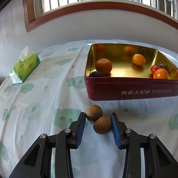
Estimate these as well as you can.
Tell me how far into the scene the spot at (105,60) sits, measured from the camera. Tell me briefly.
186 millimeters or so.
Checking: how far is the small red fruit at (154,69) from my camera right now? Tell me briefly.
Depth: 163 millimeters.
Report the point-to-point distance between the white cloth at (42,96) and the small red fruit at (154,69). Tell me briefly.
I get 284 millimeters.
The white cloth at (42,96): more than 100 millimeters from the lens or not? Answer yes or no.
Yes
